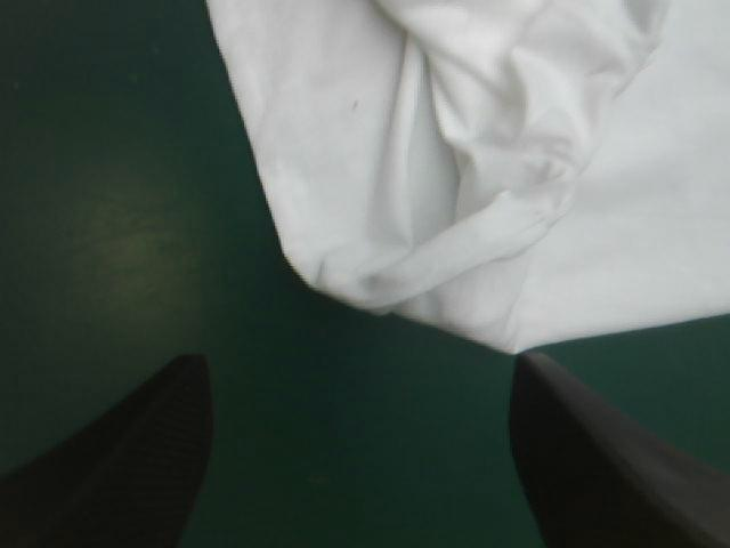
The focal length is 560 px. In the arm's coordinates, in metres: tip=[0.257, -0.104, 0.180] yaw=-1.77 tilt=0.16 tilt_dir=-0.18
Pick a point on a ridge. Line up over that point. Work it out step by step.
Ridge: at (491, 224)
Going straight down, the gripper lands at: (364, 289)
Gap right in the image ≈ 0.047 m
Gap up in the image ≈ 0.019 m
Image right, in the arm's axes = (cos(yaw), sin(yaw)) = (cos(-1.77), sin(-1.77)) = (-0.198, -0.980)
Image up, in the arm's axes = (-sin(yaw), cos(yaw)) = (0.980, -0.198)
Move = gap right × image right + gap up × image up = 0.047 × (-0.198, -0.980) + 0.019 × (0.980, -0.198) = (0.009, -0.050) m
New position = tip + move = (0.257, -0.104) + (0.009, -0.050) = (0.266, -0.154) m
Length of the move = √(0.009² + (-0.050)²) = 0.051 m
Lined up already (within 0.02 m)? 0.051 ≥ 0.02, so no
